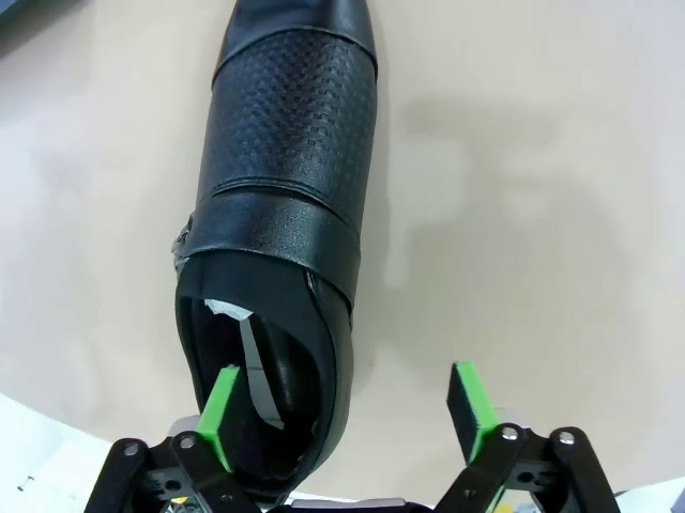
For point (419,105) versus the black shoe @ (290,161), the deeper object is point (419,105).
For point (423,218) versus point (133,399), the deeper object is point (133,399).
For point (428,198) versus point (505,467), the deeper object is point (428,198).
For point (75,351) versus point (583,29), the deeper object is point (75,351).
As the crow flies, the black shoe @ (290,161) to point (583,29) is 17.4 cm.
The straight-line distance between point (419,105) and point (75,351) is 34.0 cm.
